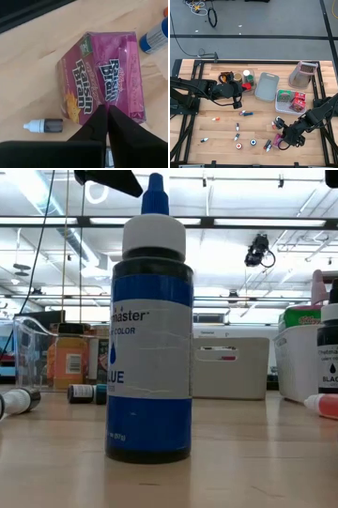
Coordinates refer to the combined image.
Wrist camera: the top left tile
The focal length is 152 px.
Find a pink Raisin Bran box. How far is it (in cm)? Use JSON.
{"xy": [103, 74], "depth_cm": 10.9}
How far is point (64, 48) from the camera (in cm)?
22.9
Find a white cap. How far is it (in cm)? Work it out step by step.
Pixel: (34, 125)
Edges: (23, 126), (43, 126)
Apparent size = 43 - 23 = 20 px
Actual size: about 2.6 cm
Distance from the camera = focal length * actual size / apparent size = 152 * 2.6 / 20 = 19.8 cm
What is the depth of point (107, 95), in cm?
10.6
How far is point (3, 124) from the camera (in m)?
0.194
